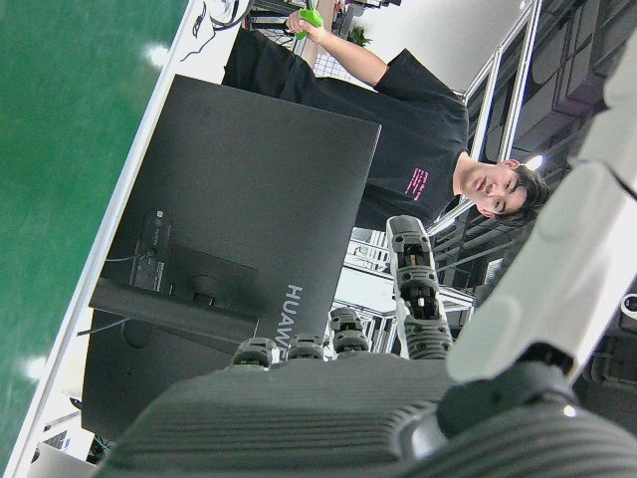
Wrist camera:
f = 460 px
Prompt: how much further back is the spot at pixel (x=206, y=208) compared to the spot at pixel (x=417, y=252)
Use centimeters.
Response: 37.5 centimeters

Prompt: I'm trying to tell which is farther from the camera, the spot at pixel (x=262, y=400) or the spot at pixel (x=244, y=76).
Response: the spot at pixel (x=244, y=76)

Prompt: Distance of the spot at pixel (x=622, y=218) from the lens, in centimeters?
Response: 7.6 centimeters

Prompt: Give the 3D distance separating the spot at pixel (x=262, y=400) and the spot at pixel (x=417, y=252). Use centimeters.
Response: 13.3 centimeters

Prompt: Need the farther of the spot at pixel (x=15, y=317) and the spot at pixel (x=562, y=208) from the camera.
Response: the spot at pixel (x=15, y=317)

